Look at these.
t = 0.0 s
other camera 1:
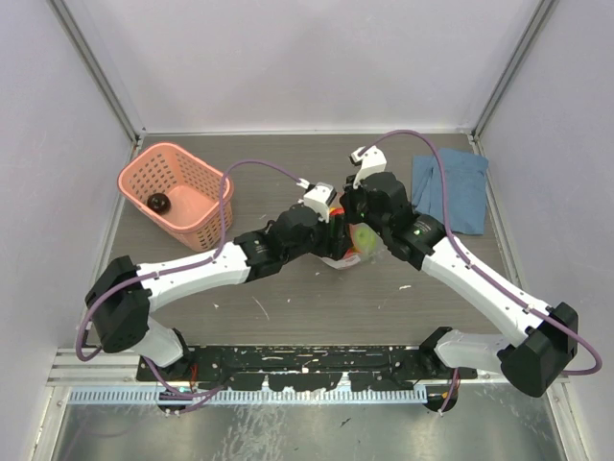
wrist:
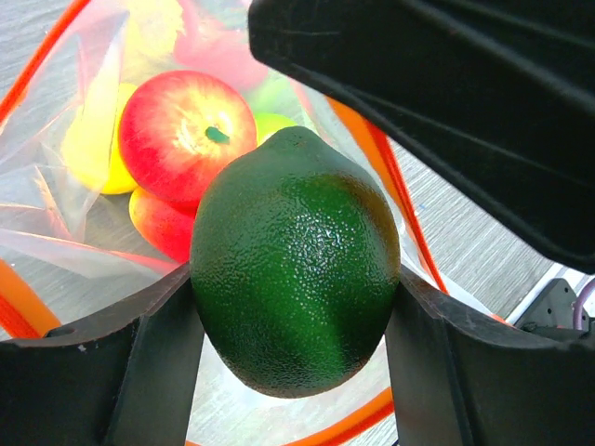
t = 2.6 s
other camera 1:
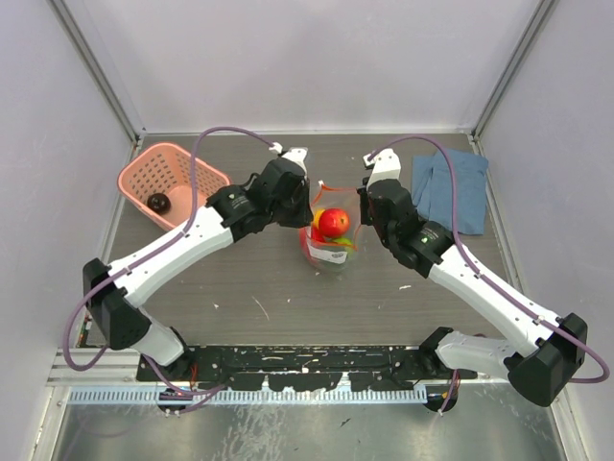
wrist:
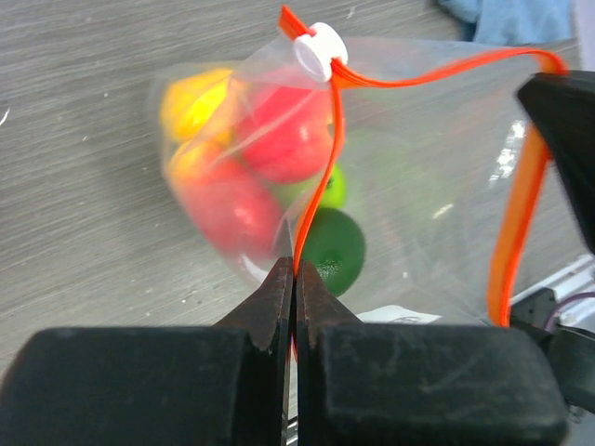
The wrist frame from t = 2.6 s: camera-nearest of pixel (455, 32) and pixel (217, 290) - Pixel (217, 290)
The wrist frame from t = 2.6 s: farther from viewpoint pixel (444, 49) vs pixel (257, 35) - Pixel (444, 49)
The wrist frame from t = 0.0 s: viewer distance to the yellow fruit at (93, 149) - 263 millimetres
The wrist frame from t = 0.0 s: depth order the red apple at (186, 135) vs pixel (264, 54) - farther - The red apple at (186, 135)
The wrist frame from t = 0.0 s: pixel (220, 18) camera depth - 331 millimetres
